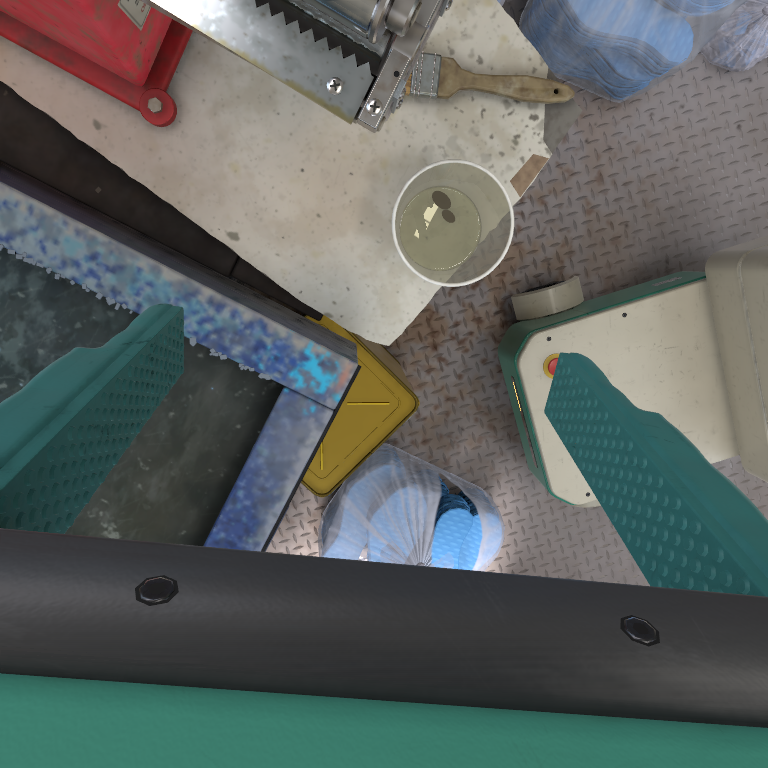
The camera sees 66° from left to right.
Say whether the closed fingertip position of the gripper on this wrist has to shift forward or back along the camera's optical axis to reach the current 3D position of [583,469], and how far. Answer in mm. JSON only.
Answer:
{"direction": "back", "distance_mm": 30}

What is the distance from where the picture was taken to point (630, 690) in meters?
0.065

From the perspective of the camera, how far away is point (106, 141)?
56.9 cm

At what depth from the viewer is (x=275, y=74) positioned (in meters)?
0.372

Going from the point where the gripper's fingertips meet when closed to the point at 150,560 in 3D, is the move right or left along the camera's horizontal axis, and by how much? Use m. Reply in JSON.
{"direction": "left", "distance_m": 0.025}

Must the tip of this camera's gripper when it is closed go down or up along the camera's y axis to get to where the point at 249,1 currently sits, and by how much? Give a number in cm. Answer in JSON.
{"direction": "up", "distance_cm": 22.6}

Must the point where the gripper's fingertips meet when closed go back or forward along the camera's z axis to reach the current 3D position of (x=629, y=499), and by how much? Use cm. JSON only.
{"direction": "back", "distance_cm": 5.9}

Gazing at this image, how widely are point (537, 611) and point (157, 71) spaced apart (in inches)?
24.24

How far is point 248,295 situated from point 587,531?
1.101 m

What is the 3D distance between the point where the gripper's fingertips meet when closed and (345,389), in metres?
0.344

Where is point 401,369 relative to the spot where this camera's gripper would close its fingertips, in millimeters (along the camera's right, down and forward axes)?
(40, -22, 1001)

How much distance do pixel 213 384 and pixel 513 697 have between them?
547mm

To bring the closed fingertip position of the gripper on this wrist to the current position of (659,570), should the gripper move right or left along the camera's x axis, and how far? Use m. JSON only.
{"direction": "right", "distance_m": 0.065}

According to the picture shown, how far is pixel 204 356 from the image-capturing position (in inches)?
22.56

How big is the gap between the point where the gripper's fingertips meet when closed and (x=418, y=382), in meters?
1.104

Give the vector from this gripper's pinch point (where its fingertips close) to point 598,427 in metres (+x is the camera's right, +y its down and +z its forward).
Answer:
(0.065, 0.020, -0.038)

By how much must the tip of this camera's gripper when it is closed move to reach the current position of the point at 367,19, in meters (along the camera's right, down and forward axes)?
(-0.005, -0.193, 0.119)

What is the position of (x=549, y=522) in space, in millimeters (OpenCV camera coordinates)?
(387, 324, 1393)

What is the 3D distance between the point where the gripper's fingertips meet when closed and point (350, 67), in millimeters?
253

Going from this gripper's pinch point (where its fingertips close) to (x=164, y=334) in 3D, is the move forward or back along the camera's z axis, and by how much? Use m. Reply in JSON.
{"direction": "back", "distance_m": 0.028}
